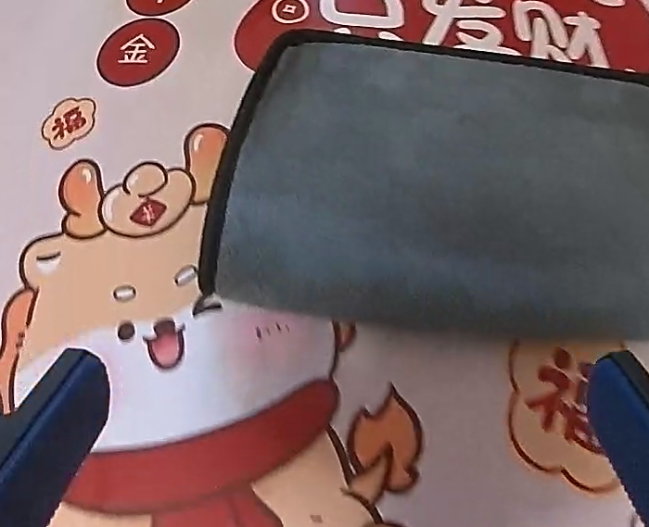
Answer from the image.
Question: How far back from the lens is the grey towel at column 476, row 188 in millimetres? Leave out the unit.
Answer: 291

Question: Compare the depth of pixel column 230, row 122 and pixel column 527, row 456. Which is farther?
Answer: pixel column 230, row 122

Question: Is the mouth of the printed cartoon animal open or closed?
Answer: It is open

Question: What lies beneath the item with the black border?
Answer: A printed cartoon surface

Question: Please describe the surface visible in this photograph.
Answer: It is a pale surface printed with a cartoon animal, red decorations and Chinese characters.

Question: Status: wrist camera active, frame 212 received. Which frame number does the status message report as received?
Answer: The status message reports that frame 212 was received.

